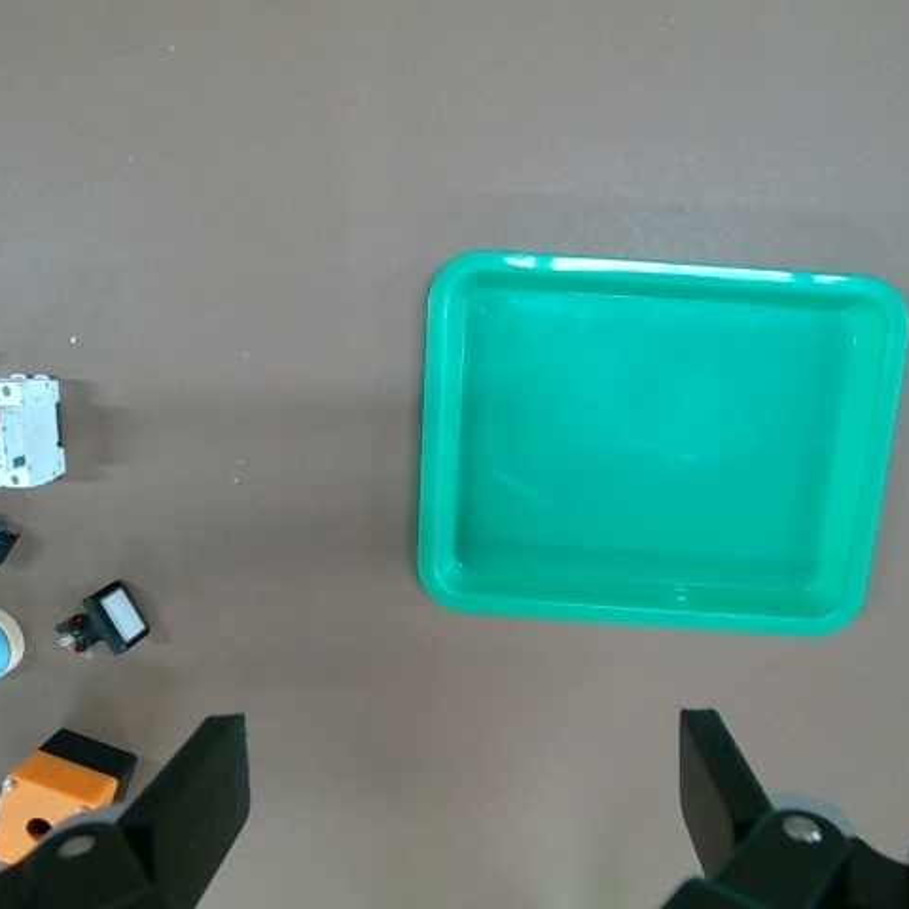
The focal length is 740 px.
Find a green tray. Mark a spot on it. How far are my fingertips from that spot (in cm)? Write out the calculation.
Where the fingertips would meet: at (463, 724), depth ≈ 16.4 cm
Green tray: at (451, 569), depth ≈ 56.0 cm
Ahead = object depth - fingertip depth = 56.0 - 16.4 = 39.6 cm
Right of the fingertips ≈ -3.5 cm
Down from the fingertips ≈ 2.5 cm
Straight-line distance = √(ahead² + right² + down²) = √(39.6² + (-3.5)² + 2.5²) = 39.8 cm
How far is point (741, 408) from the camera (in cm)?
54.1
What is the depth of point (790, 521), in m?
0.556
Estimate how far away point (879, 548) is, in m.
0.558
